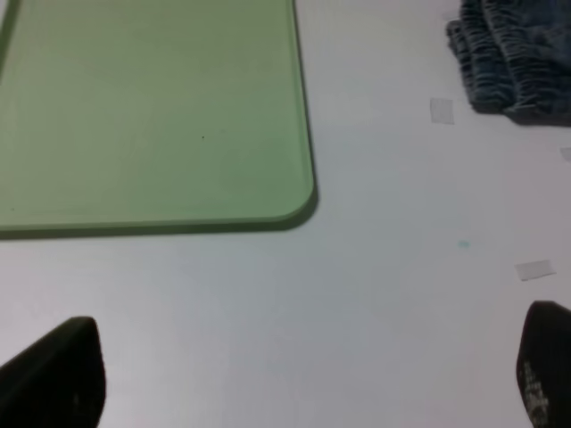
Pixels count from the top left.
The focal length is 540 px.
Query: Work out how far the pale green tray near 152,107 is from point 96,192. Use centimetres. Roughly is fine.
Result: 8 cm
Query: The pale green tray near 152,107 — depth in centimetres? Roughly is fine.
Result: 42 cm
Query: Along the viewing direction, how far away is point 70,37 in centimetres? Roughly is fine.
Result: 46 cm
